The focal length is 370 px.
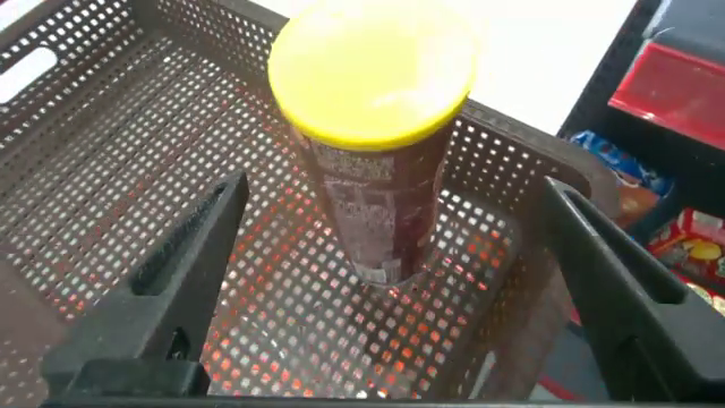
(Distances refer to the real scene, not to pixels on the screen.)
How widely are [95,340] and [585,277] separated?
0.11 metres

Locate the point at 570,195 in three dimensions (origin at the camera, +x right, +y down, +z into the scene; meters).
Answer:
(0.064, -0.004, 0.113)

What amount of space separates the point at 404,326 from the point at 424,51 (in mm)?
231

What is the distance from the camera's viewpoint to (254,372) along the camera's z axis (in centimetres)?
29.1

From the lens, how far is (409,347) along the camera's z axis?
294 millimetres

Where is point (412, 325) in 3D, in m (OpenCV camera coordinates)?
(0.041, 0.095, 0.302)

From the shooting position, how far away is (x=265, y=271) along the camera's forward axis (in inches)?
12.67

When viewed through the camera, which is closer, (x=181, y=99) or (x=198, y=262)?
(x=198, y=262)

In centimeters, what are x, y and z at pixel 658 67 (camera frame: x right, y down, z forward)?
(18.6, -8.9, 23.0)

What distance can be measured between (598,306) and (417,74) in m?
0.09

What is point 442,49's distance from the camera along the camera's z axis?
0.13 metres

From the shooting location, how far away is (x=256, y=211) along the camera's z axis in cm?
34.1

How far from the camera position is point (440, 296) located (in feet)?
1.01

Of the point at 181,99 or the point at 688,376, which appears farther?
the point at 181,99

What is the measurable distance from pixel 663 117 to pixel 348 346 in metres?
0.28

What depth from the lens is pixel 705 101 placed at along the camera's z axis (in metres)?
0.22

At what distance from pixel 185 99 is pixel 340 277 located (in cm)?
25.2

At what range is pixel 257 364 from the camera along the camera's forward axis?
29.4 cm

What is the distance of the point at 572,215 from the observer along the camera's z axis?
10.6cm

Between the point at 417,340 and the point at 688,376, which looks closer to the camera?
the point at 688,376
